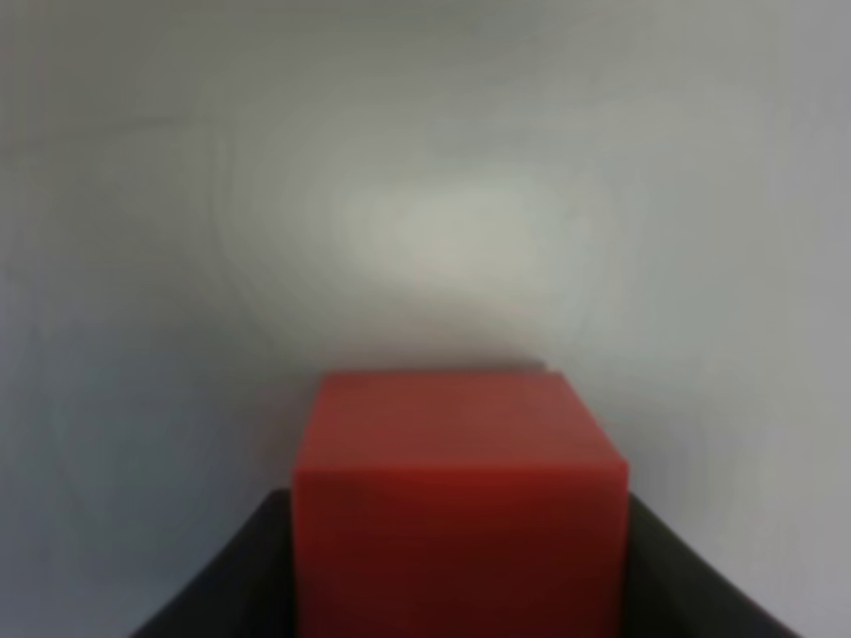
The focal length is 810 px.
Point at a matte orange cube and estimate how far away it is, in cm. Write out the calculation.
Position in the image: (459, 497)
Endpoints: (293, 504), (626, 504)
Size in the image = 626 - 293 = 333 px
True size ~ 4.0 cm
Depth = focal length * true size / size in the image = 810 * 4.0 / 333 = 9.7 cm
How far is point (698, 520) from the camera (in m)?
0.156
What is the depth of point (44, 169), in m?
0.123
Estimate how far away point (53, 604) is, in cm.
14.2
